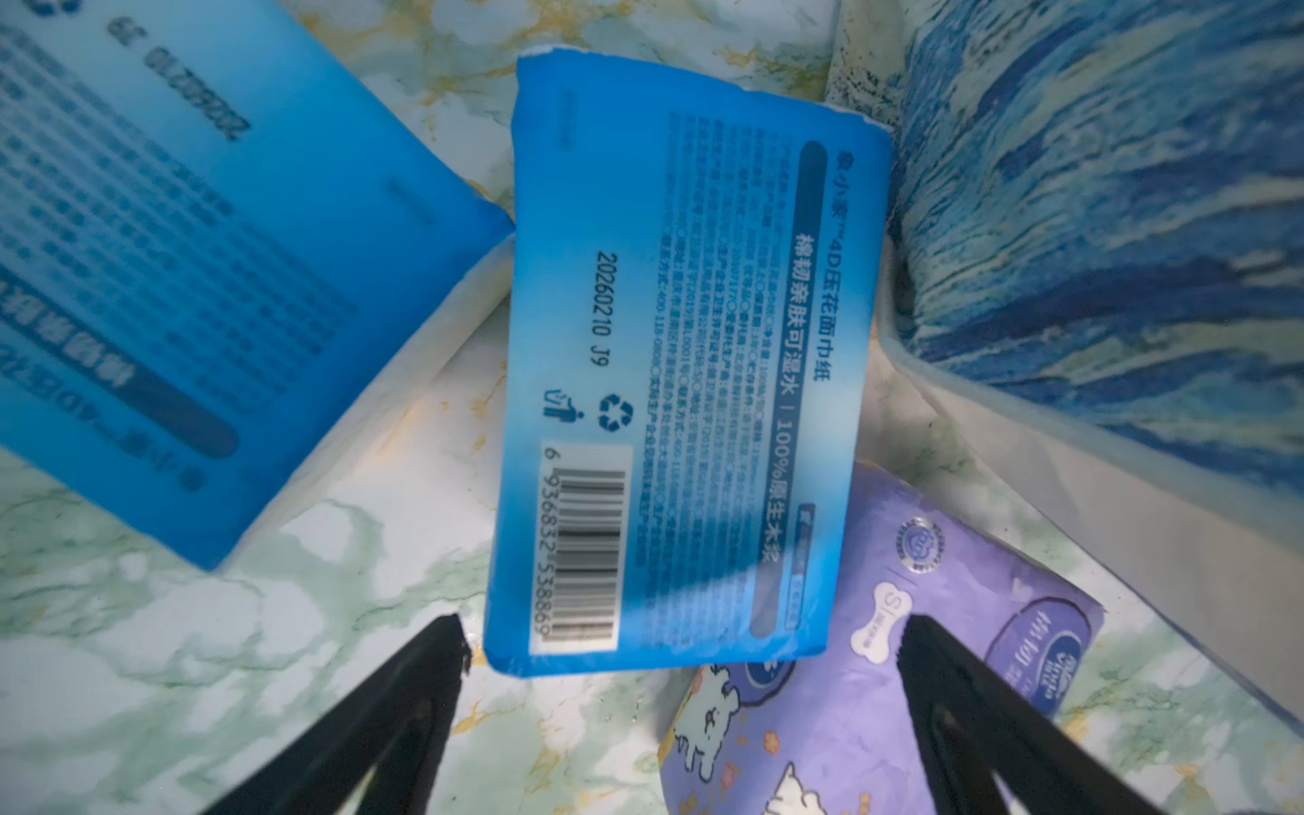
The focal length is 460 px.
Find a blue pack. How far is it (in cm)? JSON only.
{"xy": [703, 196], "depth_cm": 9.5}
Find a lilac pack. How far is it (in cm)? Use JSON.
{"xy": [790, 737], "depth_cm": 13.8}
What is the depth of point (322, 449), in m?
0.091
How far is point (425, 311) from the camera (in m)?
0.086
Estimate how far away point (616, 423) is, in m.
0.096
